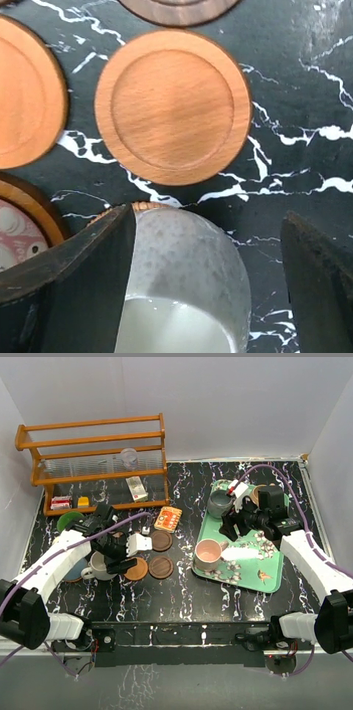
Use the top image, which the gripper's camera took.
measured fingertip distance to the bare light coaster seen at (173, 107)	3.7 inches.
